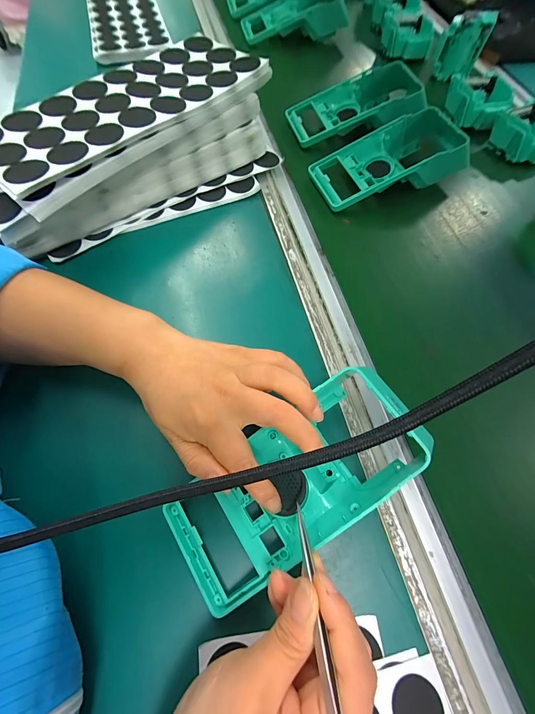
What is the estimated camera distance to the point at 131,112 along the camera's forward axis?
29.8 cm

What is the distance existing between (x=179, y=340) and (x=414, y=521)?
0.22 meters

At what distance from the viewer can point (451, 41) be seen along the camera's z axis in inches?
18.54

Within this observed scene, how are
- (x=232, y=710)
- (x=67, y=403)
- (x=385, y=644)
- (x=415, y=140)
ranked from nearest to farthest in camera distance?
1. (x=232, y=710)
2. (x=385, y=644)
3. (x=67, y=403)
4. (x=415, y=140)

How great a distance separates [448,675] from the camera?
19.2 cm

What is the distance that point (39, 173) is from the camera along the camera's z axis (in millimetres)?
254

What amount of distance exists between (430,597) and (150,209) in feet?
1.41

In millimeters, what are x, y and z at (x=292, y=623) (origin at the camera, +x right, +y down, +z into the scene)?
(12, 130, 150)

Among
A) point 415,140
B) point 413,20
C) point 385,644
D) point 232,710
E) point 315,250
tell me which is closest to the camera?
point 232,710

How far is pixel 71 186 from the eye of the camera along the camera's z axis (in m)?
0.27

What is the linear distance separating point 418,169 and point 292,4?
0.49m

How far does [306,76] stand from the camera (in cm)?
55.7

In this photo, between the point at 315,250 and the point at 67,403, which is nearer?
the point at 67,403

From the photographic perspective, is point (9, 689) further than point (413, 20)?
No

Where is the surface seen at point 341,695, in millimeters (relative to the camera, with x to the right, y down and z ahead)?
(31, 139, 126)

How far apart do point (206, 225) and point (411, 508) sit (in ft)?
1.14

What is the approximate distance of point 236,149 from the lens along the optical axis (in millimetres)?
365

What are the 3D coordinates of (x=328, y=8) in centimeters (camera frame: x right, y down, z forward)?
(10.2, -57.8, 51.0)

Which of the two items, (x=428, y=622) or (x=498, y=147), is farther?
(x=498, y=147)

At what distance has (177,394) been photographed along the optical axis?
204 mm

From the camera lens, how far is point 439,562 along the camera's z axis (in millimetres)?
219

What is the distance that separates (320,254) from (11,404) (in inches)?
12.97

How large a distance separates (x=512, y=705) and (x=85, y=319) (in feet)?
1.23
